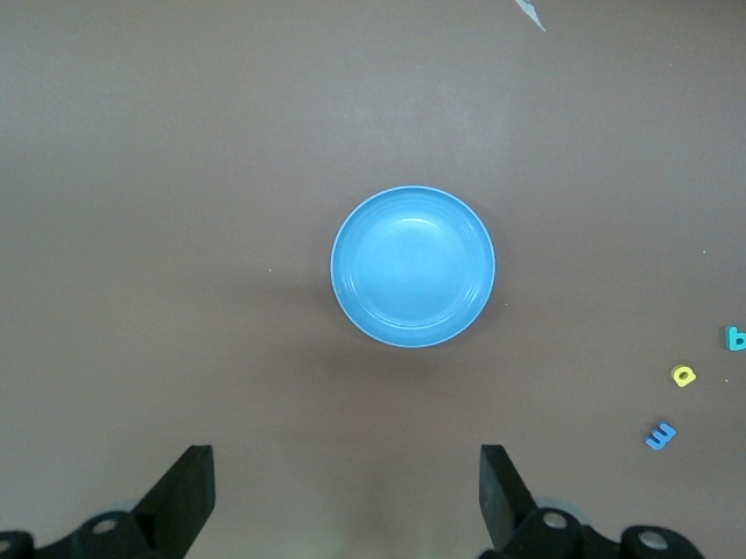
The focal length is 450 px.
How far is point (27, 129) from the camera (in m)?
0.554
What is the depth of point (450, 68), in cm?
52.2
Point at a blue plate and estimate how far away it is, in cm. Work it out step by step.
Location: (413, 253)
Opposite edges: (336, 241), (490, 292)
Apparent size = √((490 - 336)² + (292 - 241)²) = 162 px
Physical size ≈ 19.6 cm
Distance = focal length × physical size / apparent size = 450 × 19.6 / 162 = 54.4 cm
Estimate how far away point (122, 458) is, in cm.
63.4
